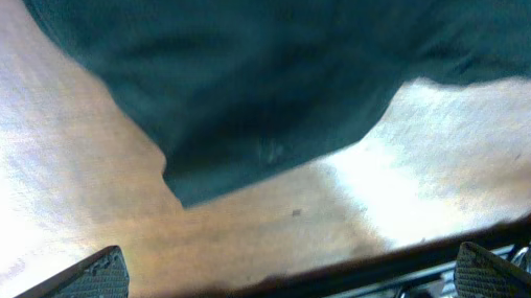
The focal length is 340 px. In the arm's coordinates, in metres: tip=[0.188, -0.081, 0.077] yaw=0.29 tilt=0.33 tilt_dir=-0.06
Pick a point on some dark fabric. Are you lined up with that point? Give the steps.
Dark fabric: pixel (254, 51)
Where the gripper would land: (245, 143)
Gap right in the image ~ 0.011 m
Gap up in the image ~ 0.031 m
Image right, in the arm's axes = (cos(yaw), sin(yaw)) = (cos(0.29), sin(0.29)) = (0.958, 0.286)
Image up, in the arm's axes = (-sin(yaw), cos(yaw)) = (-0.286, 0.958)
Move = gap right * image right + gap up * image up = 0.011 * (0.958, 0.286) + 0.031 * (-0.286, 0.958) = (0.002, 0.033) m
Goal = tip + move = (0.188, -0.081) + (0.002, 0.033) = (0.190, -0.048) m
Distance to move = sqrt(0.002**2 + 0.033**2) = 0.033 m
Lined up (within 0.02 m)? 0.033 >= 0.02, so no
